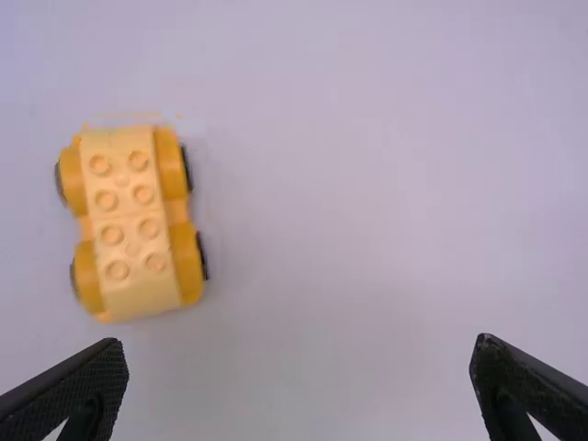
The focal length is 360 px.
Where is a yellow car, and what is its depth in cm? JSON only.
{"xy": [123, 179], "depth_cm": 16.2}
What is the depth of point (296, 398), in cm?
20.8
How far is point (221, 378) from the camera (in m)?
0.200
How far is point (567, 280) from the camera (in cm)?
26.7
